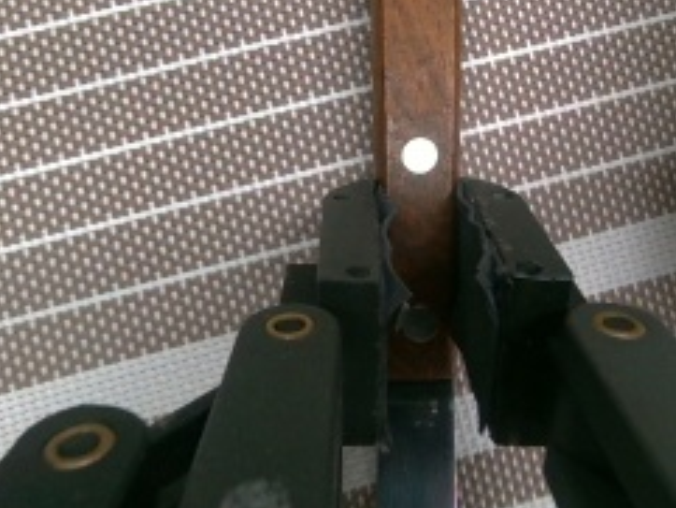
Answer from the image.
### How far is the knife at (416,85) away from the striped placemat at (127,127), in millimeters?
56 mm

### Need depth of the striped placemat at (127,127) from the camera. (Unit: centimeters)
11.4 cm

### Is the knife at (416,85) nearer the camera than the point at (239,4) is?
Yes

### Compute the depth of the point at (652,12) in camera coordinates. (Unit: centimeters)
11.6 cm

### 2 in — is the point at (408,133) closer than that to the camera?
No

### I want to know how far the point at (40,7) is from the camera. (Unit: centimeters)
11.3 cm

